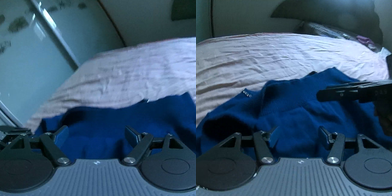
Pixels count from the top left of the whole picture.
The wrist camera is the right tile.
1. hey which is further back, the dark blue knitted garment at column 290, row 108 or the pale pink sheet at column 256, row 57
pale pink sheet
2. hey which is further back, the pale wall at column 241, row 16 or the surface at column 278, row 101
pale wall at column 241, row 16
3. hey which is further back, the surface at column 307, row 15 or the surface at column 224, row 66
surface at column 307, row 15
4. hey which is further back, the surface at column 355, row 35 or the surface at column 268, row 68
surface at column 355, row 35
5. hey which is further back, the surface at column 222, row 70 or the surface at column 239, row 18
surface at column 239, row 18
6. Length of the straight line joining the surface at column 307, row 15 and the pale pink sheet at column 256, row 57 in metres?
1.181
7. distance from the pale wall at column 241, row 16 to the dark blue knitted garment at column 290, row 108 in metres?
1.313
